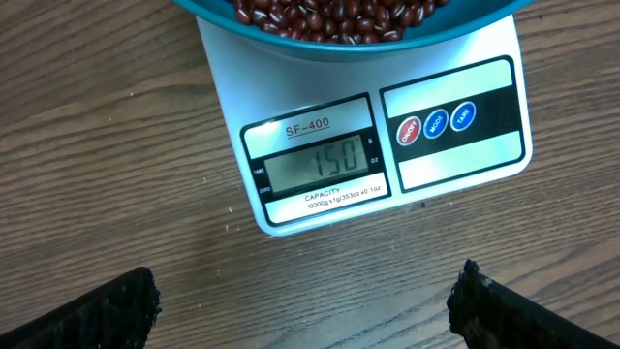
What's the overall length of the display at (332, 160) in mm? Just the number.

52

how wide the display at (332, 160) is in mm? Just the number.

17

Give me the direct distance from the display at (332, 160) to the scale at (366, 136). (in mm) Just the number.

21

